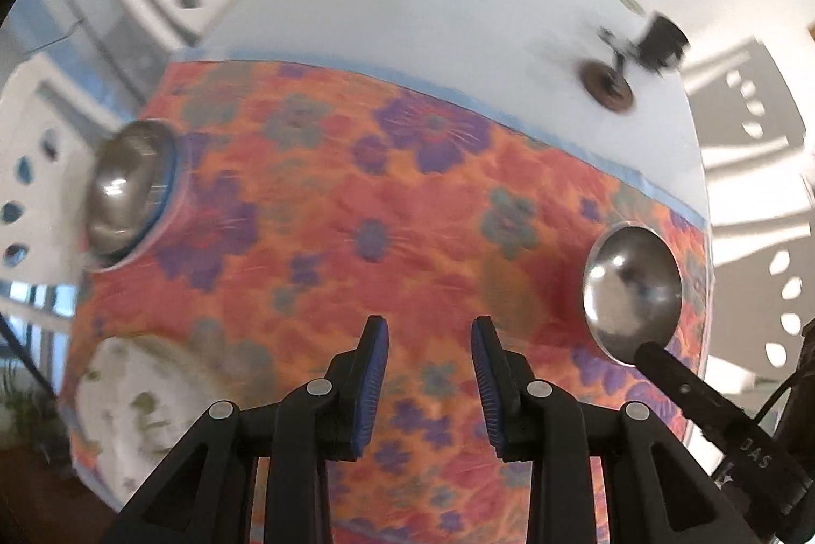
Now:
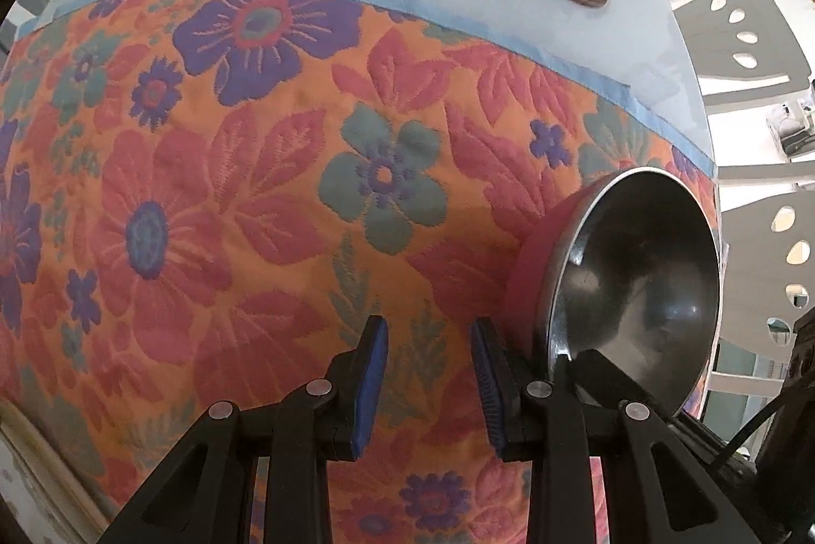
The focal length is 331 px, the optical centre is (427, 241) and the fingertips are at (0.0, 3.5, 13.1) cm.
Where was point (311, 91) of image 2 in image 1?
[471, 174]
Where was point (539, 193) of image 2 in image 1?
[583, 236]
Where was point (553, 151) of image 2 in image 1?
[591, 215]
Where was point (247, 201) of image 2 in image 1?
[440, 228]
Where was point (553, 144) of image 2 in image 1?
[591, 211]
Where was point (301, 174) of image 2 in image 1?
[469, 218]
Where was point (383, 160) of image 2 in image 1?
[509, 215]
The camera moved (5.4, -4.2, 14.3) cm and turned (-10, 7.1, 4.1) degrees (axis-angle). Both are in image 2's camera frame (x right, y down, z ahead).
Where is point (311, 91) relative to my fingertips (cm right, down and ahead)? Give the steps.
In image 1: (471, 174)
Lens distortion: too large to triangulate
Depth ≈ 14.1 cm
Right of the camera ≈ -5.6 cm
Down from the camera ≈ -7.2 cm
Offset = (right, down, depth) - fingertips = (-5.6, -7.2, 14.1) - (0.0, 3.5, 13.1) = (-5.6, -10.7, 1.0) cm
If I closed now, would that point be between the fingertips? no
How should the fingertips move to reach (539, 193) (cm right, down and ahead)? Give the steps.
In image 1: (583, 236)
Lens distortion: small
With the camera's turn undone = (583, 236) rotated by (10, -7.1, -4.1) degrees = (535, 170)
Parallax in y = 170 - 193 = -23 px
Pixels from centre = 170 - 241 = -71 px
Depth = (focal length × move down - pixels from centre × move ahead) / parallax = (331 × (-4.2) - (-71) × 14.3) / (-23) = (-1390.2 - (-1015.3)) / (-23) = -374.9 / (-23) = 16.3 cm
Right of the camera ≈ 5.8 cm
Down from the camera ≈ -2.4 cm
Offset = (right, down, depth) - fingertips = (5.8, -2.4, 16.3) - (0.0, 3.5, 13.1) = (5.8, -5.9, 3.2) cm
If I closed now, would that point be between the fingertips? no
